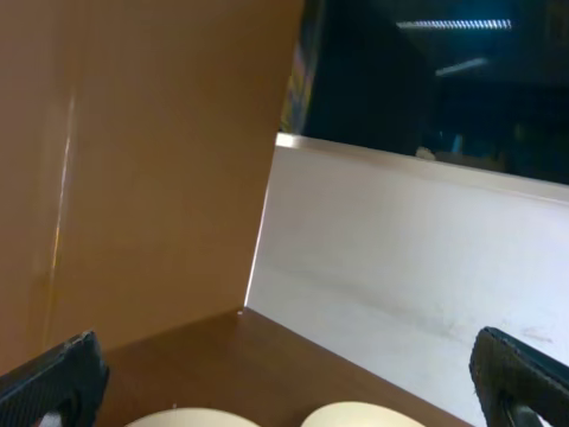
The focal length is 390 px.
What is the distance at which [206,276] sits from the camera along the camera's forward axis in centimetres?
73.3

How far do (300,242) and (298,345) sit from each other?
198mm

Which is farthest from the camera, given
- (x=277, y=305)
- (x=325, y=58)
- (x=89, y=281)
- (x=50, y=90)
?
(x=325, y=58)

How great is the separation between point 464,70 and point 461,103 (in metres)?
0.06

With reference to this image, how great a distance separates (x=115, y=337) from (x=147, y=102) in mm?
359

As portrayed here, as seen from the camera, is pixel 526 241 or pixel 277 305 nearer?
pixel 526 241

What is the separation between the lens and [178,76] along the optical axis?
55.7 centimetres

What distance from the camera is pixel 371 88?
2.721 ft

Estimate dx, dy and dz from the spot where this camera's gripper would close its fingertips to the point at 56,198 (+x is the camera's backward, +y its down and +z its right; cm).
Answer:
(-37.2, -5.2, -27.6)

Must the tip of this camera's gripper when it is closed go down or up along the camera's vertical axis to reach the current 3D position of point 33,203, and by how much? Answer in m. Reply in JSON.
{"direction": "up", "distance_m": 0.046}

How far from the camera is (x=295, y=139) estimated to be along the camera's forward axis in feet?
2.55

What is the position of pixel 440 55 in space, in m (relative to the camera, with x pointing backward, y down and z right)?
(-0.753, -0.314, 0.309)

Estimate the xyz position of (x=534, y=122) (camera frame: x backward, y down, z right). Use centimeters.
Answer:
(-66.5, -16.0, 44.0)

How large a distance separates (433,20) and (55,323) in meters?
0.84

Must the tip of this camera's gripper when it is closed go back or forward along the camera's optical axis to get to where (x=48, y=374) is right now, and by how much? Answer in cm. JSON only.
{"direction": "back", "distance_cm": 2.1}

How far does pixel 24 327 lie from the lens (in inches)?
18.93

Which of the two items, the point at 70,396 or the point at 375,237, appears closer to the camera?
the point at 70,396

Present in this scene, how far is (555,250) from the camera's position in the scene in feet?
1.72

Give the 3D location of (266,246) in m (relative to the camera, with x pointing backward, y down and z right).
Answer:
(-0.825, 0.070, -0.039)

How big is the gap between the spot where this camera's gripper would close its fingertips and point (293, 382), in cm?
56.4

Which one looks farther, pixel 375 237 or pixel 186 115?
pixel 375 237

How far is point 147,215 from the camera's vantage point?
58.2 centimetres

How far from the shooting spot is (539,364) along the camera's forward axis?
0.235ft

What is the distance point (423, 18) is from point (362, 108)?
0.695 feet

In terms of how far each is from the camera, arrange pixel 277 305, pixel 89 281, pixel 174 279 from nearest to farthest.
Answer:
pixel 89 281, pixel 174 279, pixel 277 305

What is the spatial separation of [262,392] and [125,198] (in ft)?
1.13

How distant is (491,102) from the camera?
2.306 ft
